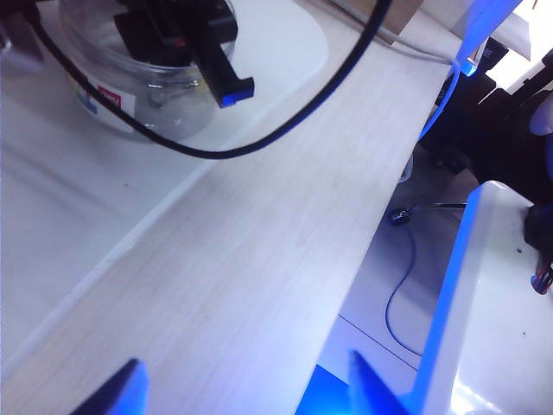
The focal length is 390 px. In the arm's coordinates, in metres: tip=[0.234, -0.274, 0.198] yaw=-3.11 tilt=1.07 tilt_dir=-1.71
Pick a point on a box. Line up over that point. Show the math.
Box: pixel (113, 96)
Going straight down, the gripper lands at: (176, 411)
Gap right in the picture ~ -0.069 m
Gap up in the picture ~ 0.154 m
Picture right, in the arm's axes = (cos(yaw), sin(yaw)) = (cos(-3.11), sin(-3.11)) = (-1.000, -0.032)
Picture up, in the arm's axes = (-sin(yaw), cos(yaw)) = (0.032, -1.000)
Move = gap right * picture right + gap up * picture up = -0.069 * (-1.000, -0.032) + 0.154 * (0.032, -1.000) = (0.074, -0.152) m
Goal = tip + move = (0.234, -0.274) + (0.074, -0.152) = (0.308, -0.426) m
Length of the move = sqrt(0.074**2 + (-0.152)**2) = 0.169 m
Lined up already (within 0.02 m)? 0.169 >= 0.02, so no
